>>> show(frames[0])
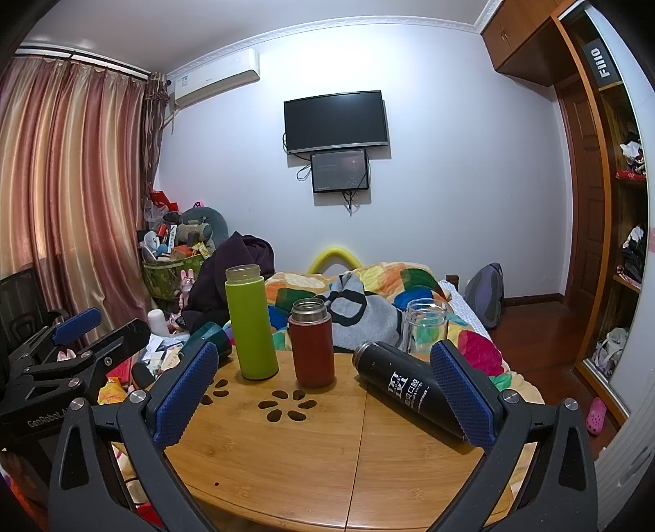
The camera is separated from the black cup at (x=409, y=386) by 26.5 centimeters.
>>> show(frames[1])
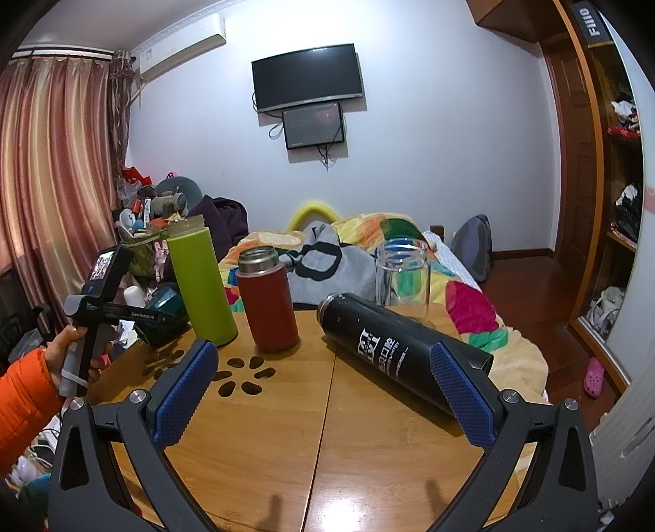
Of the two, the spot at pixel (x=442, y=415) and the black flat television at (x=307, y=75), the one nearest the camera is the spot at pixel (x=442, y=415).
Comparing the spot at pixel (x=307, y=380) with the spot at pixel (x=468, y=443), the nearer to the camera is the spot at pixel (x=468, y=443).
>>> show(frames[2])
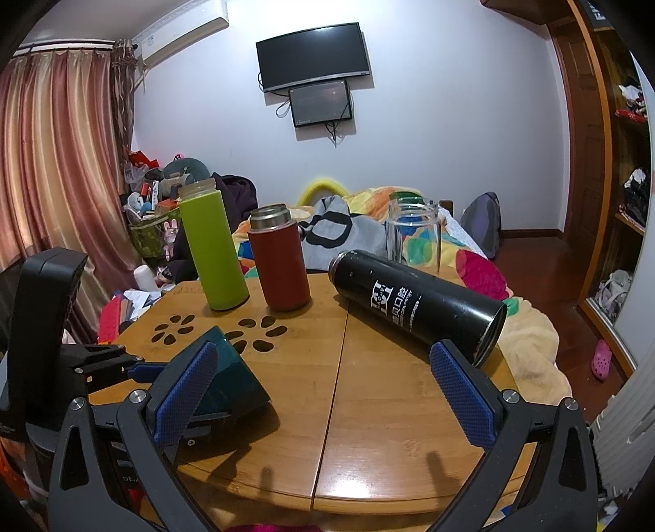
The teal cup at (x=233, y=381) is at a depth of 14.6 centimeters.
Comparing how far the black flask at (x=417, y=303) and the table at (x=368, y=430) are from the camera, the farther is the black flask.
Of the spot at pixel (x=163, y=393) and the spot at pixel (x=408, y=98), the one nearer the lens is the spot at pixel (x=163, y=393).
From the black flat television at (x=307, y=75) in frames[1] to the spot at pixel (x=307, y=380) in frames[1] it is 181.2 centimeters.
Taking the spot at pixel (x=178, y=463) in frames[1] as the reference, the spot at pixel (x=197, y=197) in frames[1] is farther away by 159.9 centimeters.
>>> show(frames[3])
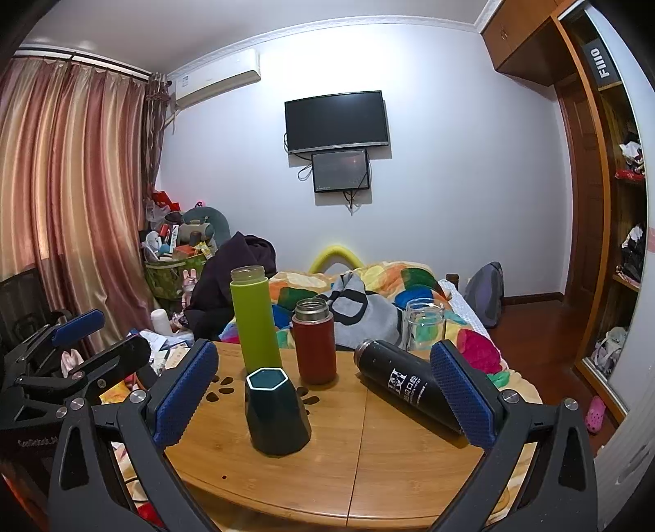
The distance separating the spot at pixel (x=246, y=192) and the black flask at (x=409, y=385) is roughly 197.1 centimeters.
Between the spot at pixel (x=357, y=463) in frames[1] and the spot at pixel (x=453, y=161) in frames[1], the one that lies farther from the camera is the spot at pixel (x=453, y=161) in frames[1].
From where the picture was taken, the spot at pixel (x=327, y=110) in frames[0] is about 157.5 centimeters away.
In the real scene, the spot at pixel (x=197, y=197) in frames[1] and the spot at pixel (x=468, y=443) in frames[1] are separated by 206.8 centimeters, point to point.
